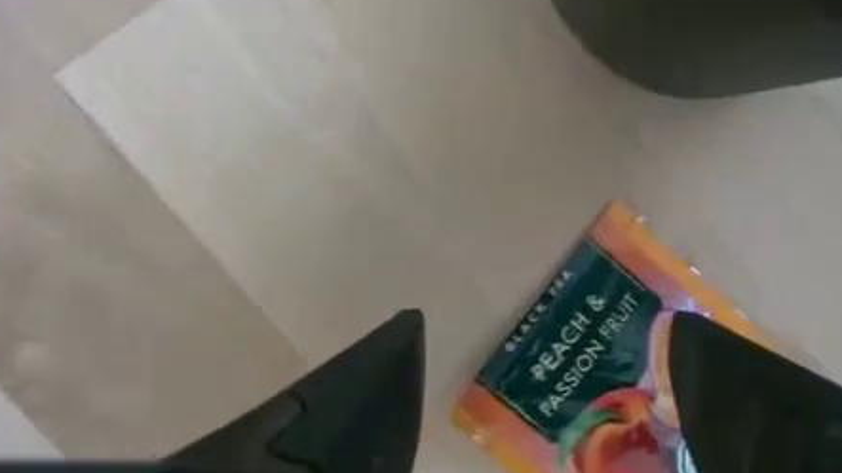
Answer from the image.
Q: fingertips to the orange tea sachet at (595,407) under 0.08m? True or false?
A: True.
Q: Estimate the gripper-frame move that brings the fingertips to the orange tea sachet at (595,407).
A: Right: 0.014m, then down: 0.030m, then forward: 0.026m.
